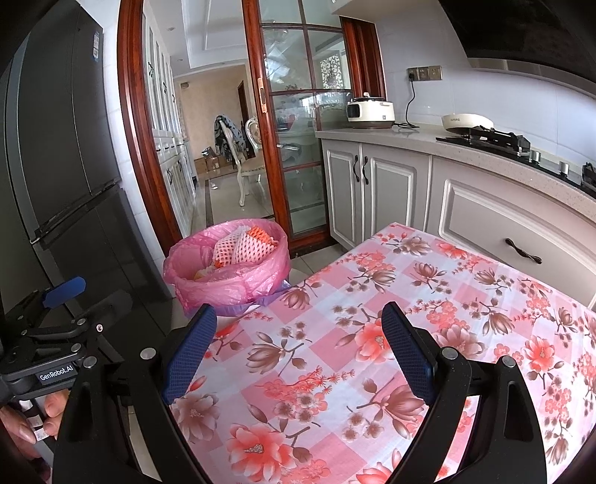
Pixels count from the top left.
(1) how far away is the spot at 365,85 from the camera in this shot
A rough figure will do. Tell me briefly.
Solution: The distance between the lens and the spot at 365,85 is 1.27 metres.
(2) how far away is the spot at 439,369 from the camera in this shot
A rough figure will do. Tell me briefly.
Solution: The distance between the lens and the spot at 439,369 is 0.07 metres.
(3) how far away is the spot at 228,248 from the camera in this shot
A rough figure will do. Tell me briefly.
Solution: The distance between the lens and the spot at 228,248 is 0.45 metres.
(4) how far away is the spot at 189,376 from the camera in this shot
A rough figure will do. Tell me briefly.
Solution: The distance between the lens and the spot at 189,376 is 0.08 metres.
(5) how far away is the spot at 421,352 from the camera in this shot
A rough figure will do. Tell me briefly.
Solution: The distance between the lens and the spot at 421,352 is 0.07 metres.
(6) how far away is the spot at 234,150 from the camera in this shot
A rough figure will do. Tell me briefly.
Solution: The distance between the lens and the spot at 234,150 is 2.31 metres.
